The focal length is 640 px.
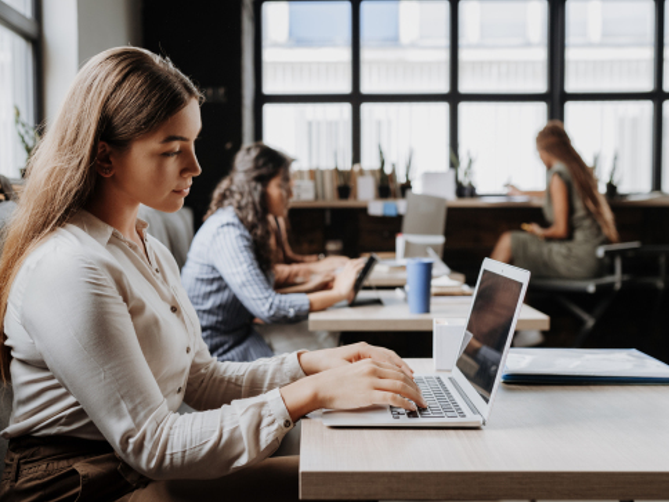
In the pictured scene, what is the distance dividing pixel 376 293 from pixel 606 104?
3788 mm

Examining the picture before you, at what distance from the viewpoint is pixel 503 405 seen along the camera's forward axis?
1.06 m

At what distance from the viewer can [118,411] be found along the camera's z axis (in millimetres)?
855

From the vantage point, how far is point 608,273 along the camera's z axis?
418 centimetres

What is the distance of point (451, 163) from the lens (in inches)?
209

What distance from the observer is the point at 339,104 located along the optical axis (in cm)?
526

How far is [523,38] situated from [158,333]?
501cm

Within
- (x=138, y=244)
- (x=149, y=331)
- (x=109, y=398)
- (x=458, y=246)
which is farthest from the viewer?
(x=458, y=246)

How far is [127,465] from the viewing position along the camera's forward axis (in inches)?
37.6

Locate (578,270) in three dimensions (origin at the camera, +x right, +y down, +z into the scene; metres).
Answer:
(1.50, 0.12, 4.01)

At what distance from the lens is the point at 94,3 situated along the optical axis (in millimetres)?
3665

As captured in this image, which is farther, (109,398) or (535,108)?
(535,108)

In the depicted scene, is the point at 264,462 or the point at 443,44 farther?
the point at 443,44

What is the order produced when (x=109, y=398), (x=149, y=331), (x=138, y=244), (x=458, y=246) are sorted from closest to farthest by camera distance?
(x=109, y=398), (x=149, y=331), (x=138, y=244), (x=458, y=246)

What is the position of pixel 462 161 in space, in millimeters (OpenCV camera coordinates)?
(1015, -716, 5138)

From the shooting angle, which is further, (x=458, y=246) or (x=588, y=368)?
(x=458, y=246)

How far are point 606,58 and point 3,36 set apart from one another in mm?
4449

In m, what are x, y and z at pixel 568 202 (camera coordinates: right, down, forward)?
(1.47, -0.30, 4.08)

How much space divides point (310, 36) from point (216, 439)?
479 centimetres

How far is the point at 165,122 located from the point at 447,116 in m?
4.54

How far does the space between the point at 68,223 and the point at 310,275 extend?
84.9 inches

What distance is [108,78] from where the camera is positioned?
3.30 ft

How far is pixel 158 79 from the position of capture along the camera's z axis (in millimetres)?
1032
